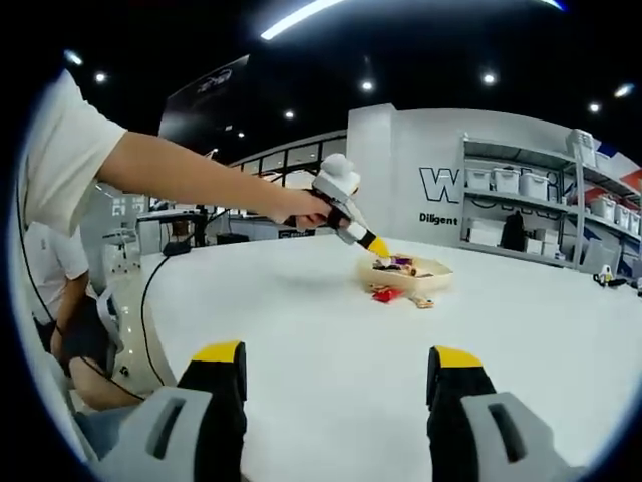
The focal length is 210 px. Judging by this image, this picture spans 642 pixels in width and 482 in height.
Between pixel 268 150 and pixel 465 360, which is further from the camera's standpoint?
pixel 268 150

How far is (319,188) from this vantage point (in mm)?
322

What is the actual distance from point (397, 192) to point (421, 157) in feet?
1.98

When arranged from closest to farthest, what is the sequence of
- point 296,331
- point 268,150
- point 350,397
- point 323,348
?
point 350,397, point 323,348, point 296,331, point 268,150

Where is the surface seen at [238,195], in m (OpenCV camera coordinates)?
(-0.139, -0.082, 0.279)

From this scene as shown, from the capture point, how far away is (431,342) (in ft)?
0.64

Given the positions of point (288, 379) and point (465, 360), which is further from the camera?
point (288, 379)

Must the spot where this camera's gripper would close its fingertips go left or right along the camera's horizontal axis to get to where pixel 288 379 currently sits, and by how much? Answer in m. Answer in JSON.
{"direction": "left", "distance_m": 0.047}

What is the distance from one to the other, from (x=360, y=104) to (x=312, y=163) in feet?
5.20

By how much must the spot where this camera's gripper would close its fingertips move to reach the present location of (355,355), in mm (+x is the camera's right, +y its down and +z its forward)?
(9, 41, 51)

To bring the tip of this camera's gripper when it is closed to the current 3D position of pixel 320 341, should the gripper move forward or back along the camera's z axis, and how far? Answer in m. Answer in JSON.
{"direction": "forward", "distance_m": 0.072}

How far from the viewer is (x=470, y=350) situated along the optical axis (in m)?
0.17

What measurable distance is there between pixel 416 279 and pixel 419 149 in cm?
275.8

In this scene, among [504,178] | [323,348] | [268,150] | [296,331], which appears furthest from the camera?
[268,150]

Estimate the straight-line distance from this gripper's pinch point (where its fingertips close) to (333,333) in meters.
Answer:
0.10

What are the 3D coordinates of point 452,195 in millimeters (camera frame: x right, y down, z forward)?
(1505, -710, 2297)

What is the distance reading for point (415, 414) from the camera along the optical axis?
0.346 ft

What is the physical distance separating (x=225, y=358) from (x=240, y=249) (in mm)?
610

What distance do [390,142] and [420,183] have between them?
66.8 centimetres

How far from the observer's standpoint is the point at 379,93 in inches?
94.73

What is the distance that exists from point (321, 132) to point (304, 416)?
14.117ft

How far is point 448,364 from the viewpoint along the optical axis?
0.261 ft

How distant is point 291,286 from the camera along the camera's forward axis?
354mm

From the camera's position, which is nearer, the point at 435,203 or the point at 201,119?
the point at 435,203

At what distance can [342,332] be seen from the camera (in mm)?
219

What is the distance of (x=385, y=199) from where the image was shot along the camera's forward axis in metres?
2.55

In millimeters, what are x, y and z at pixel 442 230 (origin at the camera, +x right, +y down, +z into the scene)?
(1393, -269, 2433)
